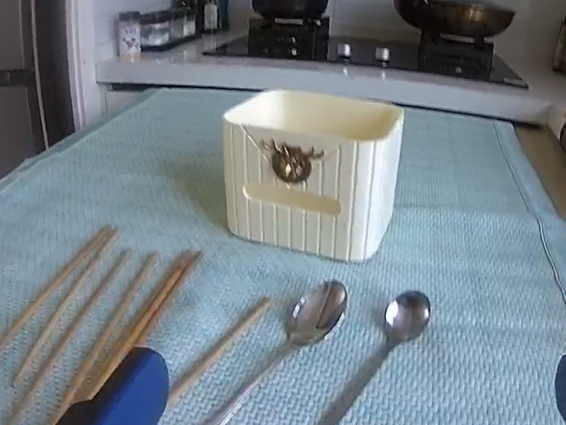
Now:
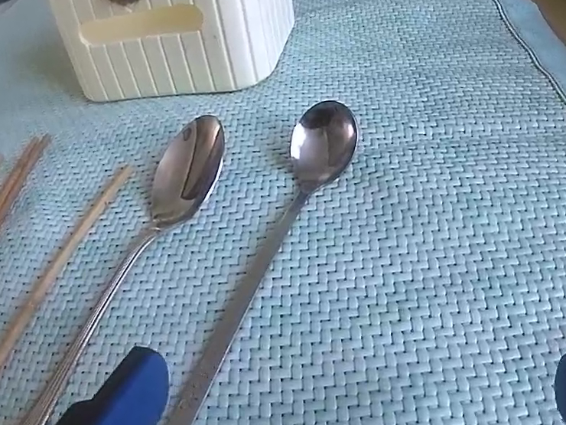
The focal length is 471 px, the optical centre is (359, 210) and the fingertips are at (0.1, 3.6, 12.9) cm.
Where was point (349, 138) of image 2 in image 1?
[425, 318]
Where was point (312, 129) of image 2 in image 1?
[403, 307]
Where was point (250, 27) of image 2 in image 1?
[369, 223]
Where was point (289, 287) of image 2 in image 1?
[376, 398]
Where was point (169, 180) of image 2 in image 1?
[307, 318]
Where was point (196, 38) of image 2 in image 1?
[331, 221]
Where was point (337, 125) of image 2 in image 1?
[420, 309]
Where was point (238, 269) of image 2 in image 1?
[346, 381]
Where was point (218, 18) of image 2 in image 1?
[351, 214]
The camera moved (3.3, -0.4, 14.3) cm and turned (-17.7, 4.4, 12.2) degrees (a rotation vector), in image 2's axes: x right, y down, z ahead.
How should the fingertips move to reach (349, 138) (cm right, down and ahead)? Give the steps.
Same point in image 1: (425, 318)
Lens distortion: small
Without the rotation = (425, 318) rotated by (17.7, -4.4, -12.2) degrees = (393, 159)
Disparity in x = 393 - 349 = 44 px
Pixels from centre = 393 - 359 = 34 px
Depth = (focal length * move right - pixels from centre * move ahead) / disparity = (471 * 3.3 - 34 * 14.3) / 44 = (1554.3 - 486.2) / 44 = 1068.1 / 44 = 24.3 cm
Right of the camera = (x - centre x) * depth / focal length = (349 - 359) * 24.3 / 471 = -0.5 cm
Down from the camera = (y - centre y) * depth / focal length = (138 - 210) * 24.3 / 471 = -3.7 cm
From the fingertips = (right, down, depth) - fingertips = (-0.5, -3.7, 24.3) - (0.1, 3.6, 12.9) = (-0.6, -7.3, 11.4) cm
Between the fingers? no
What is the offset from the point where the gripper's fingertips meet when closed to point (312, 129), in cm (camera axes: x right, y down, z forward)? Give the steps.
Same point in image 1: (403, 307)
Lens distortion: small
Without the rotation = (403, 307) rotated by (17.7, -4.4, -12.2) degrees = (370, 153)
Disparity in x = 370 - 312 = 58 px
Pixels from centre = 370 - 359 = 11 px
Depth = (focal length * move right - pixels from centre * move ahead) / disparity = (471 * 3.3 - 11 * 14.3) / 58 = (1554.3 - 157.3) / 58 = 1397 / 58 = 24.1 cm
Right of the camera = (x - centre x) * depth / focal length = (312 - 359) * 24.1 / 471 = -2.4 cm
Down from the camera = (y - centre y) * depth / focal length = (129 - 210) * 24.1 / 471 = -4.1 cm
From the fingertips = (right, down, depth) - fingertips = (-2.4, -4.1, 24.1) - (0.1, 3.6, 12.9) = (-2.5, -7.7, 11.2) cm
Between the fingers? no
